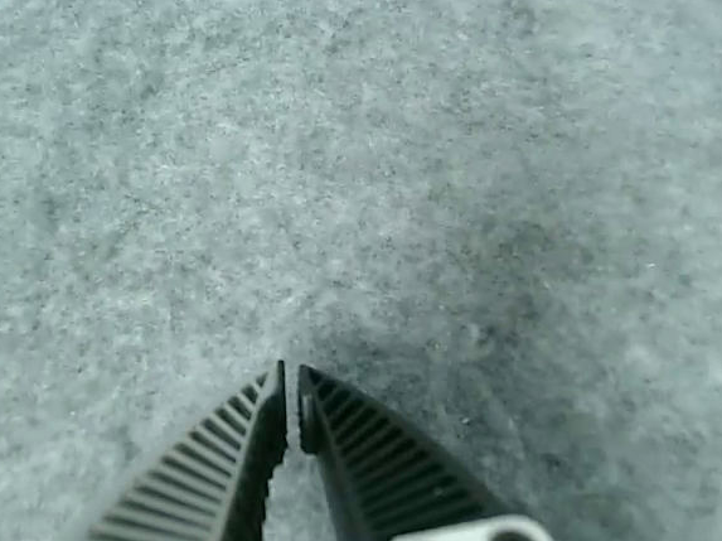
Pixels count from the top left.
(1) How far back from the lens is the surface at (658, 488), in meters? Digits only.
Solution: 0.145
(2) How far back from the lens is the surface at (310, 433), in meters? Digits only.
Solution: 0.112
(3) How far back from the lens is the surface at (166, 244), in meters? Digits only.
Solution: 0.162
